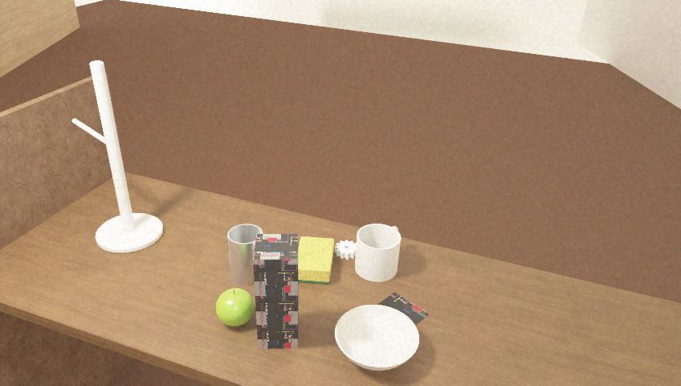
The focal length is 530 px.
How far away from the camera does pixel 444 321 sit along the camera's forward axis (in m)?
1.000

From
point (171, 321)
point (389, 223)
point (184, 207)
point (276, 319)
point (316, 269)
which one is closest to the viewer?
point (276, 319)

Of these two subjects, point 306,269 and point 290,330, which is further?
point 306,269

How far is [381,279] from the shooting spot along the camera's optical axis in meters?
1.088

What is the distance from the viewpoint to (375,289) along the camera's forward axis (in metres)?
1.069

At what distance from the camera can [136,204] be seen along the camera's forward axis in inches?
51.36

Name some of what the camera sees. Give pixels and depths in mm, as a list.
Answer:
- bowl (377, 337): 952 mm
- card (405, 307): 1026 mm
- gear (345, 249): 1157 mm
- mug (377, 259): 1061 mm

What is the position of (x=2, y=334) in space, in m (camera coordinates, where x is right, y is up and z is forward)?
(-0.754, -0.317, 1.183)

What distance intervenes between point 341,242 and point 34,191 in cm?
69.6

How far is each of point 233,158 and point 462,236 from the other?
50.91 inches

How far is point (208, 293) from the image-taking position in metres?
1.039

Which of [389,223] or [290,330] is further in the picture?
[389,223]

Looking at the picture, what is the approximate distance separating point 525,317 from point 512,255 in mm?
1252

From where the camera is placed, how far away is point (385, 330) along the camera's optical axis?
0.960m

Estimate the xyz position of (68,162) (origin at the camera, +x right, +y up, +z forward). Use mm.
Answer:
(-646, 74, 1259)

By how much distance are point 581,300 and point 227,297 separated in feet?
2.287

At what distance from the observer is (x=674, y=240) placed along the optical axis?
2357mm

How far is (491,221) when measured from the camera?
2432mm
